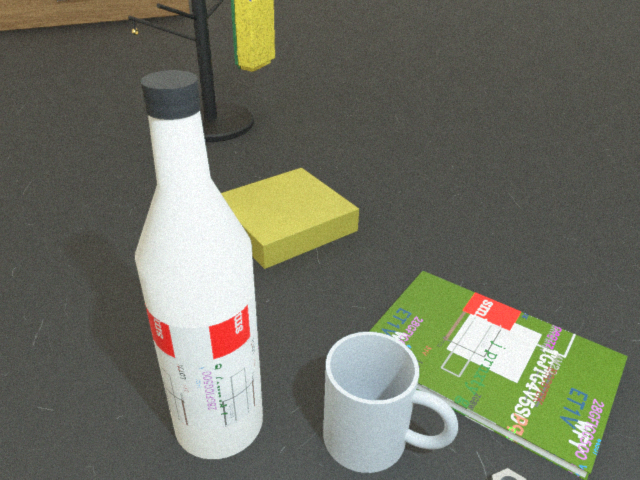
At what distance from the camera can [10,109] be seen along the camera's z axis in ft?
3.293

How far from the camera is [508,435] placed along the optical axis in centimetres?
45.8

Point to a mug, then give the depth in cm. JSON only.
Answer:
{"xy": [376, 423], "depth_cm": 39.3}

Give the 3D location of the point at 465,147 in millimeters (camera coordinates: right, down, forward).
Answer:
(247, -157, 913)

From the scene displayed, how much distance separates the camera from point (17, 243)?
0.668m

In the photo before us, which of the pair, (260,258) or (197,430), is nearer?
(197,430)

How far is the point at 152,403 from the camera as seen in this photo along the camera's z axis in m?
0.480

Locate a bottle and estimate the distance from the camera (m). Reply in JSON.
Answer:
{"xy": [197, 282], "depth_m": 0.329}

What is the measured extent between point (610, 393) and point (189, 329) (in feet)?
1.253

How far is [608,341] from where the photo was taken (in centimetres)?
55.3

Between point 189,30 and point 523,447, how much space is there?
1.361 m

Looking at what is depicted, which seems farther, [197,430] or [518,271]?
[518,271]

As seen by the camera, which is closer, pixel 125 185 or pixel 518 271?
pixel 518 271

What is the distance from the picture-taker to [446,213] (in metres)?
0.744

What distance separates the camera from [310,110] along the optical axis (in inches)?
40.51

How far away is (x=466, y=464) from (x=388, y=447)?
74 millimetres

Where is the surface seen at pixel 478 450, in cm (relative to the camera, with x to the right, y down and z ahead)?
(13.3, 17.6, 44.9)

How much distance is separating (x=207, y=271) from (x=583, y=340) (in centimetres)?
40.2

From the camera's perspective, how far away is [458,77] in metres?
1.198
